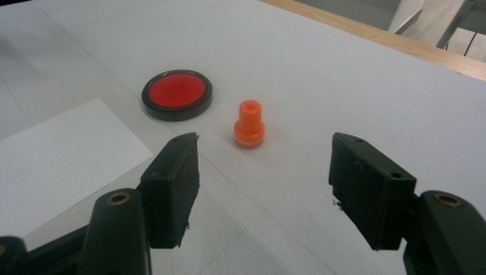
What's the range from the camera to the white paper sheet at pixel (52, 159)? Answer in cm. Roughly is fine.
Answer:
20
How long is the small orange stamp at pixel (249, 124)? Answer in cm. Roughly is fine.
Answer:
4
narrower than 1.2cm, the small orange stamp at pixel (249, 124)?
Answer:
No.
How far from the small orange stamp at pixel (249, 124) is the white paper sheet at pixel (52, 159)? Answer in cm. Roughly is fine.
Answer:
16
